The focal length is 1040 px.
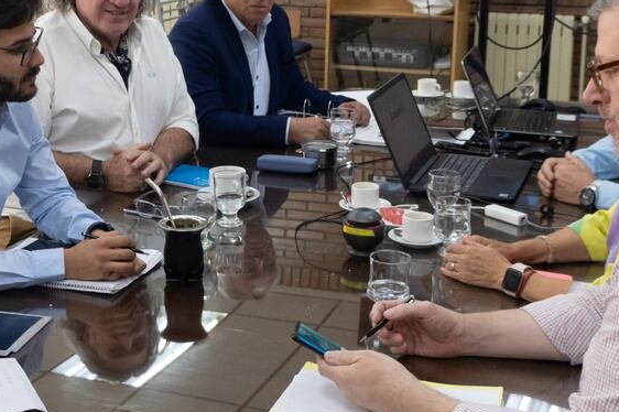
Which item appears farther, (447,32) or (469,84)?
(447,32)

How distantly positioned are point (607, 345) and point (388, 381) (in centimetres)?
33

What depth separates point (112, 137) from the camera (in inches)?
128

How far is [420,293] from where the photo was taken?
2085 millimetres

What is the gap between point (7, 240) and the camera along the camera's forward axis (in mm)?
2540

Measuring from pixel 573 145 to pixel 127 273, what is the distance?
177 centimetres

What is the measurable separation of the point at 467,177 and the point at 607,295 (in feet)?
3.80

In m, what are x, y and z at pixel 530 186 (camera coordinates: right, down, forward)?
(0.61, -0.05, 2.92)

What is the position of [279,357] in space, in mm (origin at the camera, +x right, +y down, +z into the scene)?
(-53, 259, 1785)

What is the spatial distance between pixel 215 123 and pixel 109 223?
98 centimetres

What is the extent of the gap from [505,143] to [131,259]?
1644 mm

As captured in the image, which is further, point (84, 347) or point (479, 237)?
point (479, 237)

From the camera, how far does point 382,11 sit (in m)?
6.93

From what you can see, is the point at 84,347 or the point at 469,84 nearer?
the point at 84,347

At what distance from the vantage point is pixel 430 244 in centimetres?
237

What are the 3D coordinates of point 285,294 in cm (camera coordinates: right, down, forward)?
(-5, 18, 207)

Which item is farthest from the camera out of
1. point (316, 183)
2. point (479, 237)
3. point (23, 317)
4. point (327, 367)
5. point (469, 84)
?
point (469, 84)

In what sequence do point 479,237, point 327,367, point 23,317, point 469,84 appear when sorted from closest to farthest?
point 327,367 < point 23,317 < point 479,237 < point 469,84

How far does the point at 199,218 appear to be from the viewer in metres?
2.18

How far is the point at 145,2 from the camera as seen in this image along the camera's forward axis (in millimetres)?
3443

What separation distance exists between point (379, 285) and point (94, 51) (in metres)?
1.56

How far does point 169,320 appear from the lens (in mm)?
1932

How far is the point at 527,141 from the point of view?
3412mm
